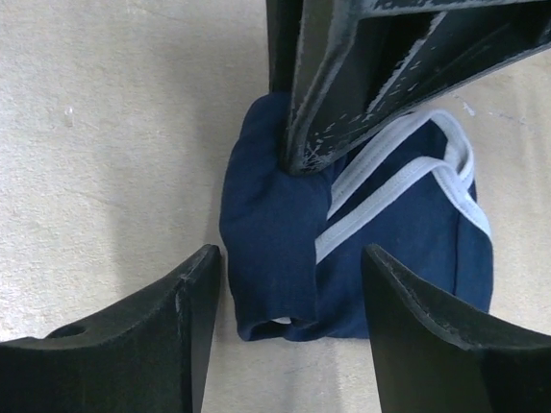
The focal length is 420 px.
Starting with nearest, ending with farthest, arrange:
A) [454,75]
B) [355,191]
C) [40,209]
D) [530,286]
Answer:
[454,75], [40,209], [355,191], [530,286]

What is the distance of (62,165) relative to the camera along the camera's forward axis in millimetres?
145

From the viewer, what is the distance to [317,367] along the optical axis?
17.0 cm

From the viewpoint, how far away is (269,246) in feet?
0.436

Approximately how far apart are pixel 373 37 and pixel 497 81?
0.146 metres

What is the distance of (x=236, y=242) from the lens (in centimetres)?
13.3

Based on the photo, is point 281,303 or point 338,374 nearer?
point 281,303

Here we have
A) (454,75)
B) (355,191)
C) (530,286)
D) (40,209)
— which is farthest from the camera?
(530,286)

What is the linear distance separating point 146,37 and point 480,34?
4.47 inches

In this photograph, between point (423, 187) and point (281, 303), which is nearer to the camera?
point (281, 303)

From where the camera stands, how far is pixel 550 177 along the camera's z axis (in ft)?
0.722

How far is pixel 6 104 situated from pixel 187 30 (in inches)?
2.65

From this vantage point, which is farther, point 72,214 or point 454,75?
point 72,214

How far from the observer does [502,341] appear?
6.3 centimetres

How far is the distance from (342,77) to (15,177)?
11.0cm

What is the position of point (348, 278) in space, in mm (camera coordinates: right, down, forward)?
(29, 29, 166)

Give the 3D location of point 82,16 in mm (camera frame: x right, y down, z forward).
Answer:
(-68, -67, 149)

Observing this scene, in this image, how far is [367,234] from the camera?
6.62 inches

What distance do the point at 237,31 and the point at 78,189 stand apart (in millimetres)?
85

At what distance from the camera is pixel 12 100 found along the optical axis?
0.141 meters

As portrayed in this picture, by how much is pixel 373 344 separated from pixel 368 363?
0.204ft

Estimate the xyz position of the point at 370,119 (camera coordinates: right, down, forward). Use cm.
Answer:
(3.0, -2.8, 13.1)

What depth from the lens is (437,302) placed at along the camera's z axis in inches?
3.52
